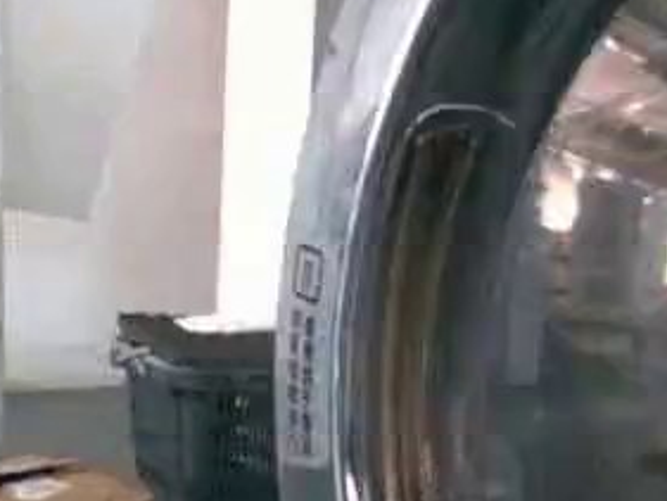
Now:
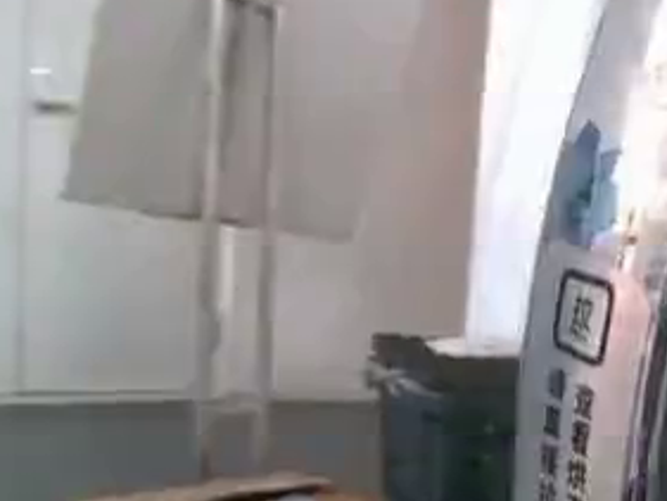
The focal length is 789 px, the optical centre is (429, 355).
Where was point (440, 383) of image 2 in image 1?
[188, 359]
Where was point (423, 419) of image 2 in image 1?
[172, 394]
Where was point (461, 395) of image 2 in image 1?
[211, 370]
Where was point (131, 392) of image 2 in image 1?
out of view
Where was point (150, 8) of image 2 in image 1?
out of view
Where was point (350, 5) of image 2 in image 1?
out of view
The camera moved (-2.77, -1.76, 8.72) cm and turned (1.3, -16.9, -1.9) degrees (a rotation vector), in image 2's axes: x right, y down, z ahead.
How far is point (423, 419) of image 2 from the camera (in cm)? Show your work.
Match in image 1: (172, 394)
Lens distortion: small
With the camera's turn undone = (172, 394) rotated by (-1.3, 16.9, 1.9) degrees = (412, 405)
Parallax in y = 405 - 419 = -14 px
Pixels from centre = 405 - 355 = 50 px
Depth = (focal length * move down - pixels from centre * move ahead) / parallax = (789 * (-1.76) - 50 * 8.72) / (-14) = (-1388.64 - 436) / (-14) = -1824.64 / (-14) = 130.3 cm
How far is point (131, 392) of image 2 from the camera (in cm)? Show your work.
Match in image 1: out of view, so can't triangulate
Depth ~ 282.7 cm
